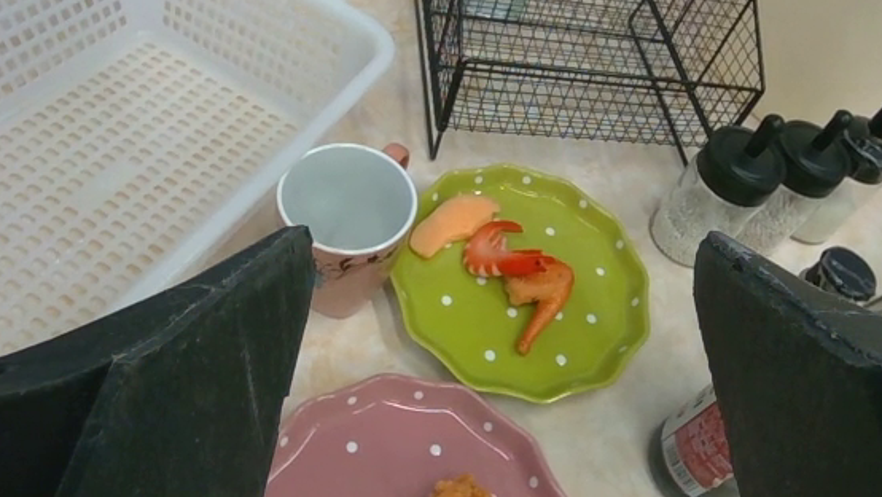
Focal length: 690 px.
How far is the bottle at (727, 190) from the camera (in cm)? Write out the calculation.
Physical size ≈ 5.8 cm
Endpoints: (691, 163), (755, 210)
Size in pixels = √((755 − 691)² + (210 − 163)²) = 79 px
Distance = focal length × physical size ÷ size in pixels = 690 × 5.8 ÷ 79 = 50.7 cm
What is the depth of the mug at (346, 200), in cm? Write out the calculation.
Physical size ≈ 10.1 cm
Endpoints: (336, 144), (366, 301)
Size in pixels = √((366 − 336)² + (301 − 144)²) = 160 px
Distance = focal length × physical size ÷ size in pixels = 690 × 10.1 ÷ 160 = 43.6 cm
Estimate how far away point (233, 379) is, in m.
0.106
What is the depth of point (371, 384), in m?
0.419
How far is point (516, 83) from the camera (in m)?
0.659
